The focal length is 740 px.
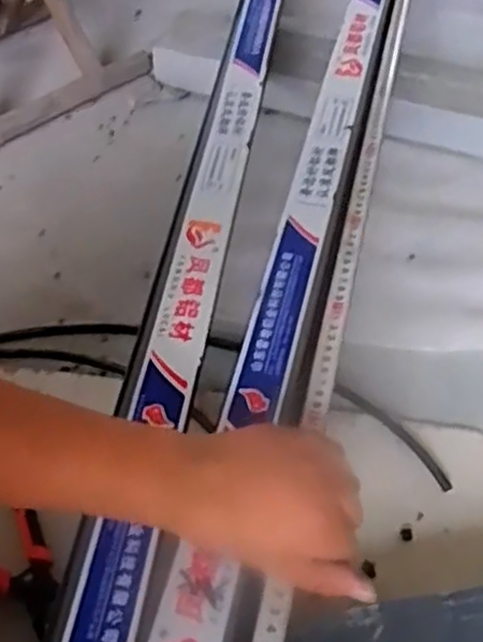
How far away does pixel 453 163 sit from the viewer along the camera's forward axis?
0.868 m

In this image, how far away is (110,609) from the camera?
40.1 centimetres

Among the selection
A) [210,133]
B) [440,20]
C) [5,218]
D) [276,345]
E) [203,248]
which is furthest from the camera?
[440,20]

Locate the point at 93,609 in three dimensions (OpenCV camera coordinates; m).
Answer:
(-0.081, 0.159, 0.400)

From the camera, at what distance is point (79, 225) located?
32.44 inches

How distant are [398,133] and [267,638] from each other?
25.18 inches

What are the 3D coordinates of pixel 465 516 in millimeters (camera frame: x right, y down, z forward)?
(181, 158, 602)

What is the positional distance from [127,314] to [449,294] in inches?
12.75

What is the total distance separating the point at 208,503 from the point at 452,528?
0.928ft

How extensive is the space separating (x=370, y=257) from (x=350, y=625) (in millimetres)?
394

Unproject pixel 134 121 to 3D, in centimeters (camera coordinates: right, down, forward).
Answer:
(-13.7, -25.4, 94.4)

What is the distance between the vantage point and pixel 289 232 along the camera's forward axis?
0.621 meters

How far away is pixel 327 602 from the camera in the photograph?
484mm

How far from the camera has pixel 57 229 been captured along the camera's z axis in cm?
82.2

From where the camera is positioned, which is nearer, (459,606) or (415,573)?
(459,606)

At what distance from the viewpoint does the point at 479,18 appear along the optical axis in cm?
109.2

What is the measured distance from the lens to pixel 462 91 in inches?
34.78

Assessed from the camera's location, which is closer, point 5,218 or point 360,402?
point 360,402

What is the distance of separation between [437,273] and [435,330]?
76 mm

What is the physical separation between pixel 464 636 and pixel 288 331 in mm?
236

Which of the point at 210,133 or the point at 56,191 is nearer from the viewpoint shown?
the point at 210,133

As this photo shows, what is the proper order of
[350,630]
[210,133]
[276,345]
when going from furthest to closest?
[210,133], [276,345], [350,630]

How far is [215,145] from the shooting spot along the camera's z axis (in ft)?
2.252
